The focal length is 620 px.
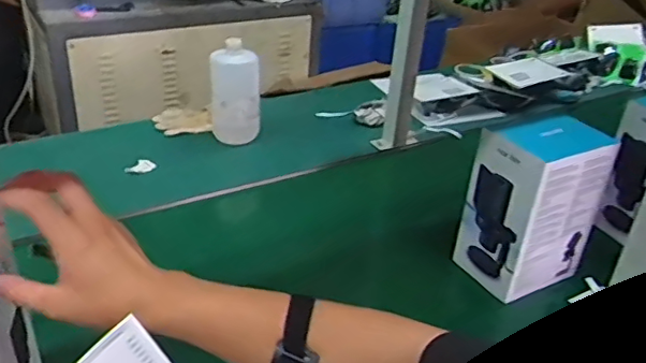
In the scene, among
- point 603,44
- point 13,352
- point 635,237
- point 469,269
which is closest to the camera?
point 13,352

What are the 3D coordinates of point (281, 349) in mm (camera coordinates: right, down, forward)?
(-34, 138, 509)

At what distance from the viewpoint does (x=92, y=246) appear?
49.7 centimetres

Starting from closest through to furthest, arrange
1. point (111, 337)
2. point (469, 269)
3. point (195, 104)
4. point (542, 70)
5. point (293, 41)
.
point (111, 337) → point (469, 269) → point (542, 70) → point (195, 104) → point (293, 41)

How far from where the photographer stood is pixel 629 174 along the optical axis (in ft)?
3.315

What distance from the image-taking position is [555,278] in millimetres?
936

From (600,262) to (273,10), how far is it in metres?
1.761

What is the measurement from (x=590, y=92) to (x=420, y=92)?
1.837ft

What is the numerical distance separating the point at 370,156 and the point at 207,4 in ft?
4.404

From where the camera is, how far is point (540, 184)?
796 mm

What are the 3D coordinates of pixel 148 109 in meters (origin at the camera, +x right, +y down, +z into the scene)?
(-0.643, -0.267, 2.278)

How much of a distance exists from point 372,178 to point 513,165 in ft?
1.267

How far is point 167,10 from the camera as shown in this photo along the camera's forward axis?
229.6 centimetres

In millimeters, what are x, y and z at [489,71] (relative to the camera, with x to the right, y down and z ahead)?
(465, -306, 1722)

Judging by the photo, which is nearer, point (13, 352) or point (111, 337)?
point (111, 337)

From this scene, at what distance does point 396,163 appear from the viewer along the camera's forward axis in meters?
1.226

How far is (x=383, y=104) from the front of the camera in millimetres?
1408

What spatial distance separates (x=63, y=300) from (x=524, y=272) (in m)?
0.629

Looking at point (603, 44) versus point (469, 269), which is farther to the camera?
point (603, 44)

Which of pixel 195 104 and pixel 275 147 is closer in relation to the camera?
pixel 275 147

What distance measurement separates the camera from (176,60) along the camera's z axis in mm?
2214

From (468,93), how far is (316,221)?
0.601m

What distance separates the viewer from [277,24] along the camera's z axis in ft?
8.306
